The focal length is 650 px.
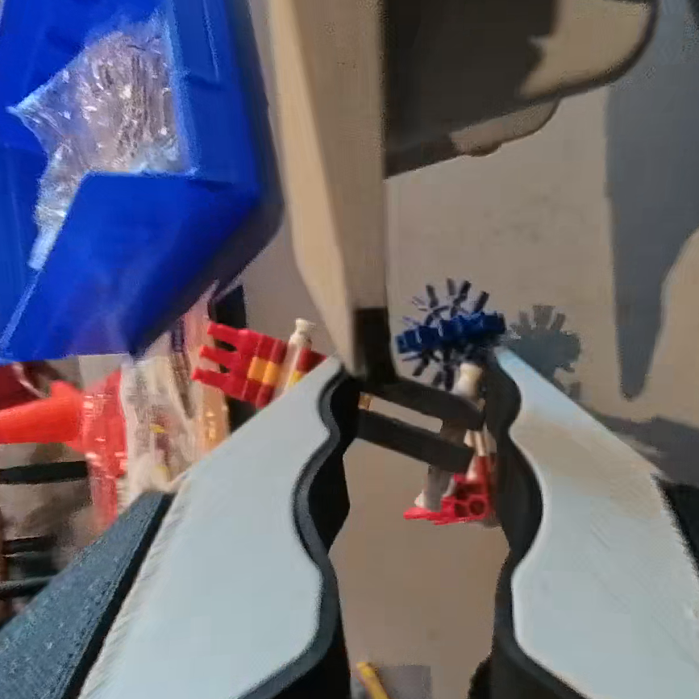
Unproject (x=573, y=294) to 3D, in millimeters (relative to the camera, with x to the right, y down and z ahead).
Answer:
(82, -18, 230)

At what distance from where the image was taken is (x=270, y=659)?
67 mm

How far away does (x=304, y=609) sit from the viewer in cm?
7.3

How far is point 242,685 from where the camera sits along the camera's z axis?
6.5 centimetres

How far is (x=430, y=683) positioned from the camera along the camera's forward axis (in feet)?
0.91

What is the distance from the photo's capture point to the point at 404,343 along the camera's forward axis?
218 mm

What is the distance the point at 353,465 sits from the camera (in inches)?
13.14

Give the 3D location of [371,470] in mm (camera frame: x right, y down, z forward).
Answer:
(13, 63, 322)

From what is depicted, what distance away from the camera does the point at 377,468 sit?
1.040ft

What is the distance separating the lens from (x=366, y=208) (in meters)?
0.11

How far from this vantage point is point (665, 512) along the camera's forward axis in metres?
0.08
